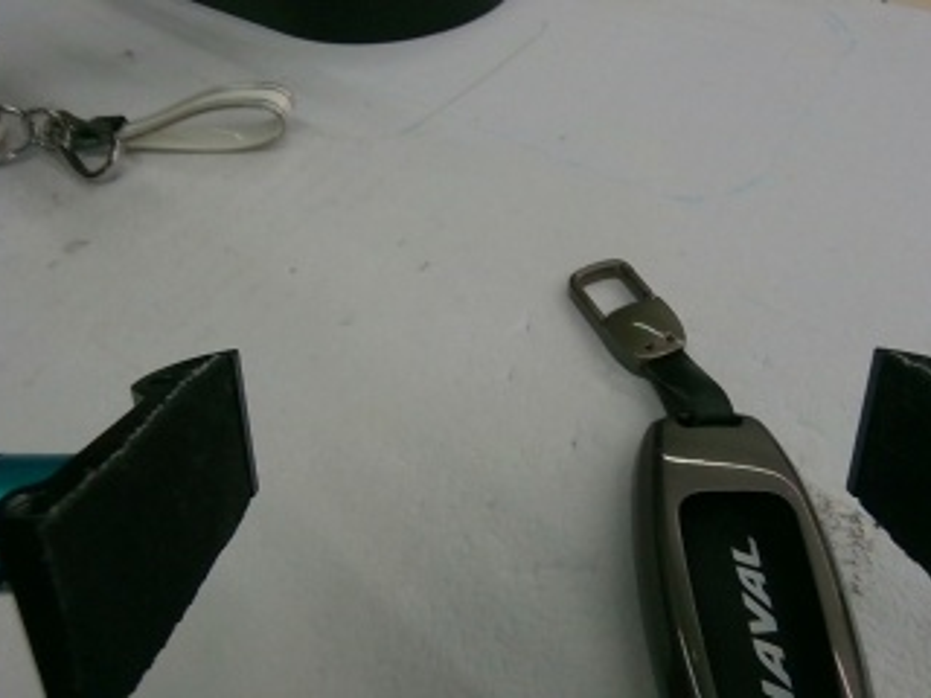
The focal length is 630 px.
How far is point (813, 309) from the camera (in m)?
0.19
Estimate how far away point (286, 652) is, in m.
0.14
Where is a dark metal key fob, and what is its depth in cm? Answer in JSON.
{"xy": [752, 632], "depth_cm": 12.6}
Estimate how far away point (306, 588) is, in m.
0.15
